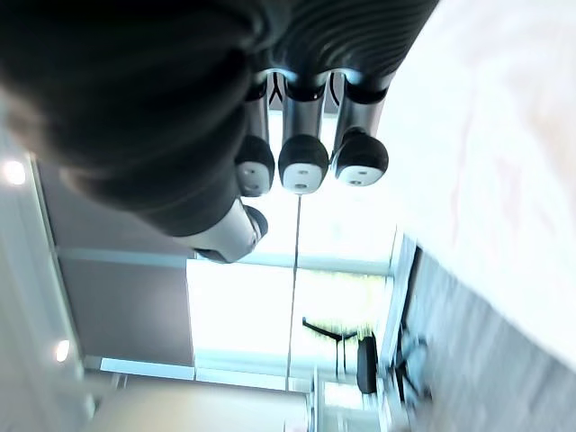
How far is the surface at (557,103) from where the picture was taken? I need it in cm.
16.2
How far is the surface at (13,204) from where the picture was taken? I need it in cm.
180.1
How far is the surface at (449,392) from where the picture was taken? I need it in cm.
129.6
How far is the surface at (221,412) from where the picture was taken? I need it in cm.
213.6
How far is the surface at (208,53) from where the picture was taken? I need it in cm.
4.9
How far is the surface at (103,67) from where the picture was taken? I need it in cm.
4.3
